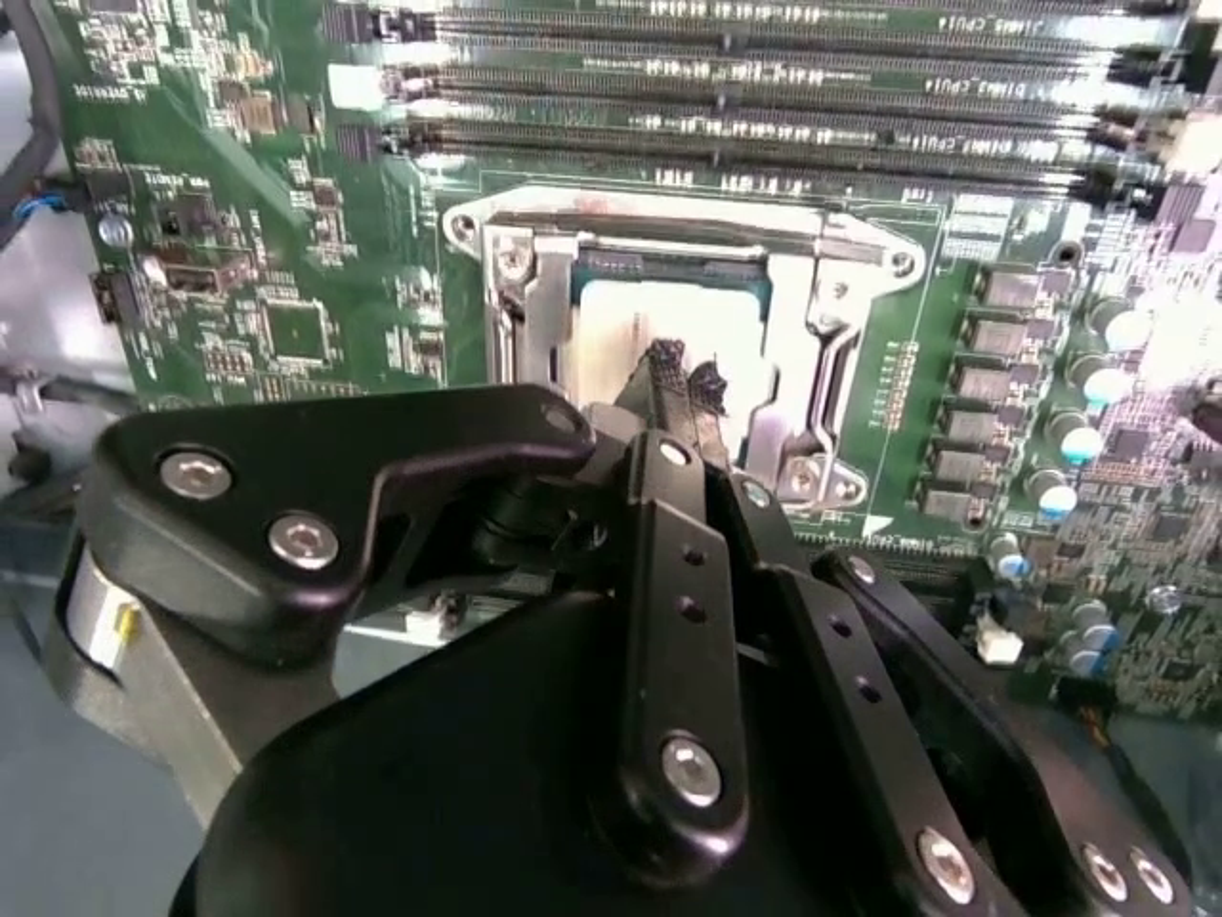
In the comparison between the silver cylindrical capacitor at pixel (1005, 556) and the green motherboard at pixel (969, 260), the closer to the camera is the green motherboard.
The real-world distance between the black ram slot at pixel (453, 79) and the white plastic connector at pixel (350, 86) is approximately 2.1 cm.
